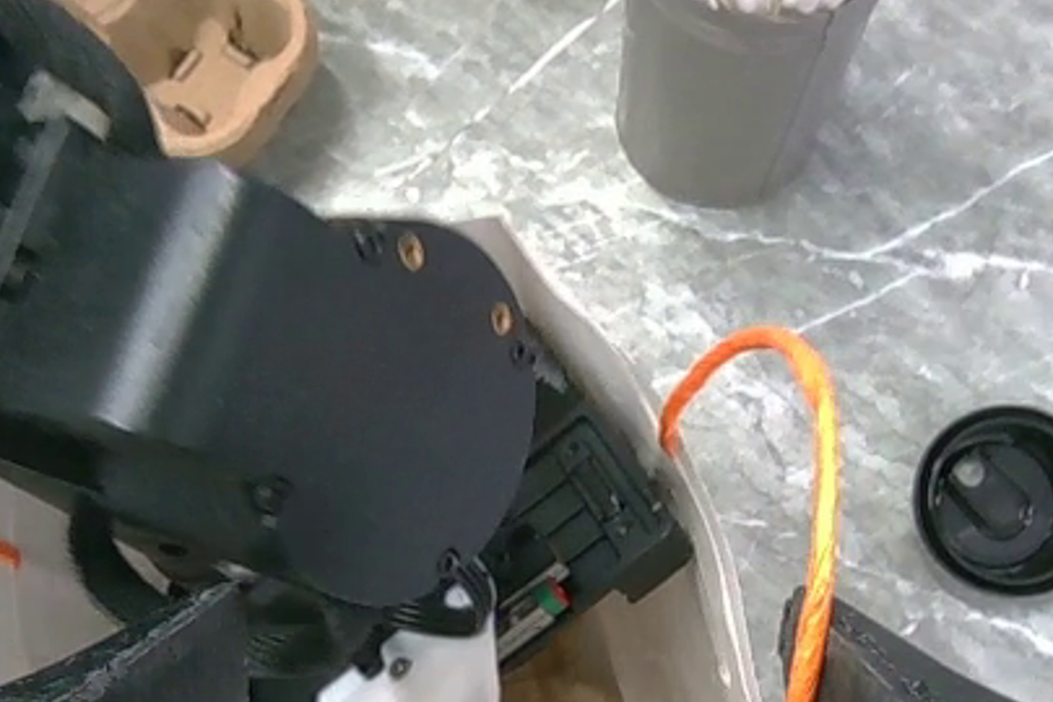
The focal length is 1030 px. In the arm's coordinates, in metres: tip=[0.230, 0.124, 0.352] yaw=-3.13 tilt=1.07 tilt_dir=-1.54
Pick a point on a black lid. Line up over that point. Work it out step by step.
Black lid: pixel (1010, 487)
Going straight down, the gripper lands at: (549, 640)
Gap right in the picture ~ 0.209 m
Gap up in the picture ~ 0.084 m
Picture right, in the arm's axes = (cos(yaw), sin(yaw)) = (cos(-3.13), sin(-3.13)) = (-1.000, -0.012)
Picture up, in the arm's axes = (-sin(yaw), cos(yaw)) = (0.012, -1.000)
Move = gap right * picture right + gap up * picture up = 0.209 * (-1.000, -0.012) + 0.084 * (0.012, -1.000) = (-0.208, -0.087) m
Target = tip + move = (0.230, 0.124) + (-0.208, -0.087) = (0.022, 0.037) m
Length of the move = sqrt((-0.208)**2 + (-0.087)**2) = 0.225 m
Already lined up (within 0.02 m)? 0.225 >= 0.02, so no
